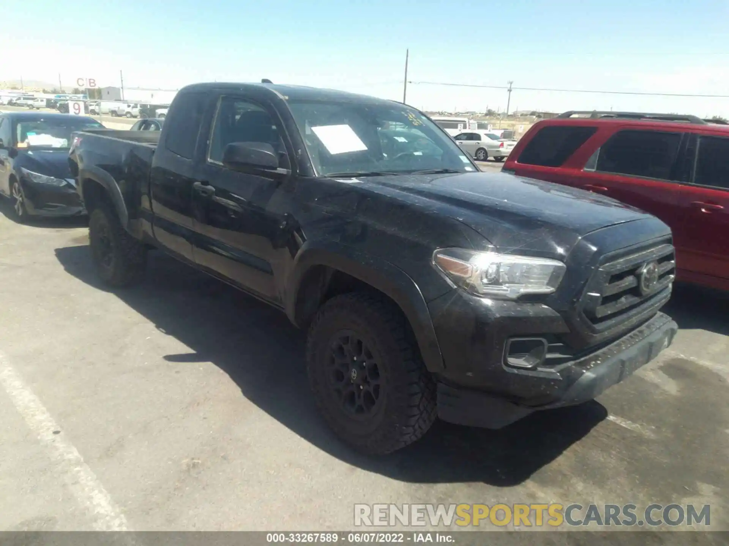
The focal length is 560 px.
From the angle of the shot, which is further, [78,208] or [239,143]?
[78,208]

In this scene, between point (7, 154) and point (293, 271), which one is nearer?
point (293, 271)

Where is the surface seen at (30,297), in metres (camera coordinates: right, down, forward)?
(-3.26, 0.24, 5.51)

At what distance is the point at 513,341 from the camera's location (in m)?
2.49

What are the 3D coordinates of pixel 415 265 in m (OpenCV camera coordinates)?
(0.24, -0.04, 2.66)

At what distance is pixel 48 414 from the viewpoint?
3.43 m

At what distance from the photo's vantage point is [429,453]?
3201 millimetres

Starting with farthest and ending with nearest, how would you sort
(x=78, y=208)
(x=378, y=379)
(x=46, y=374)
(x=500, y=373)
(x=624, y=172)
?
(x=78, y=208) > (x=624, y=172) > (x=46, y=374) > (x=378, y=379) > (x=500, y=373)

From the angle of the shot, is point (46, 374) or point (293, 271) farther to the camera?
point (46, 374)

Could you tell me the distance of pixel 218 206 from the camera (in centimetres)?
394

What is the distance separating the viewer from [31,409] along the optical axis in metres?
3.48

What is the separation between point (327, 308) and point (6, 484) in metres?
1.82

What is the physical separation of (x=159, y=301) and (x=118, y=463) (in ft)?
8.99

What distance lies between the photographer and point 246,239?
12.2 ft

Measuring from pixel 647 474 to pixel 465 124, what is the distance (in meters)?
30.9

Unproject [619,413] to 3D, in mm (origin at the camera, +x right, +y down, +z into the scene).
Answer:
(1693, 933, 3748)

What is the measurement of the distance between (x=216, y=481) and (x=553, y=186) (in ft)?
8.98

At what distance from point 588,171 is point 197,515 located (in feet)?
17.2

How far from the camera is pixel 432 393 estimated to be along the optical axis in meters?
2.83

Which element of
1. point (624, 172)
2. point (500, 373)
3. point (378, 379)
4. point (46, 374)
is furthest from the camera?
point (624, 172)

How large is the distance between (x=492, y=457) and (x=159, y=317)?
327 centimetres

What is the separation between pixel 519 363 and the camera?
251 centimetres

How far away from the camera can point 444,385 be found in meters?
2.67
